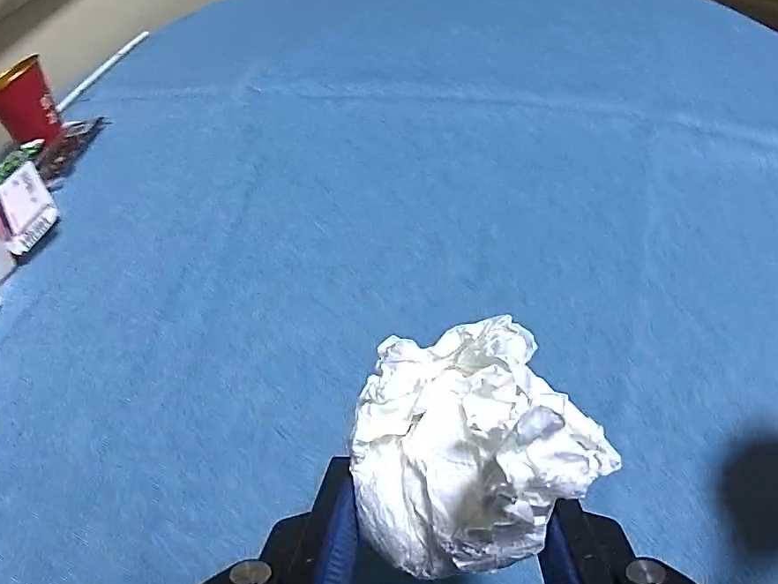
Which of these two is further from the camera: the blue tablecloth at (486, 152), the white straw at (100, 71)?
the white straw
Quick check: how far is the blue tablecloth at (486, 152) from the red paper cup at (23, 100), in inches?
around 16.5 inches
What's the actual width across the crumpled white paper ball at (472, 444), in inches?
around 1.9 inches
how far is the crumpled white paper ball at (472, 444) from the white straw at (100, 71) in real life
Use inches.
around 25.3 inches
From the camera, how far is the crumpled white paper ball at (472, 444), in inches?
around 4.0 inches
